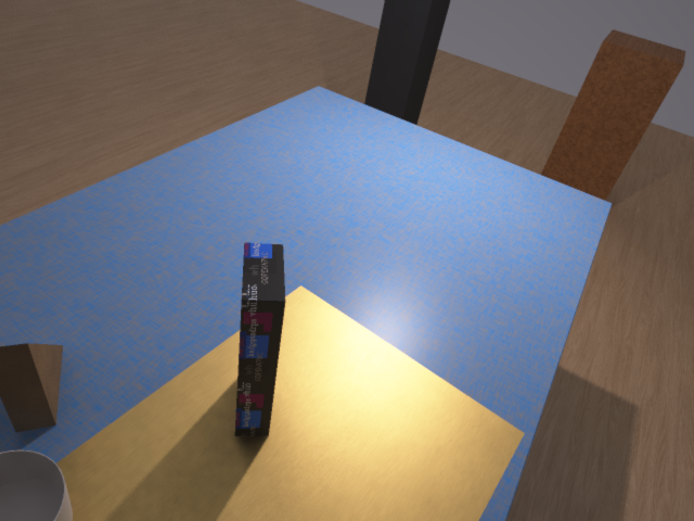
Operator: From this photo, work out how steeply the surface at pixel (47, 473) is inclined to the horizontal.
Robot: 87°
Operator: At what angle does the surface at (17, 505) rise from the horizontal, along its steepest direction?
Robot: 0°
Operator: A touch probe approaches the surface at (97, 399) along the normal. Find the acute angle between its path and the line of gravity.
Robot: 0°
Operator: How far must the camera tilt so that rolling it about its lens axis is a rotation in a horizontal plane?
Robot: 51°
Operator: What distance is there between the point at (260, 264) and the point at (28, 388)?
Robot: 31cm
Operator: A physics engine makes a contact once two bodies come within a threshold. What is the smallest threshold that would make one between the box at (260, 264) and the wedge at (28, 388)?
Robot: 22cm
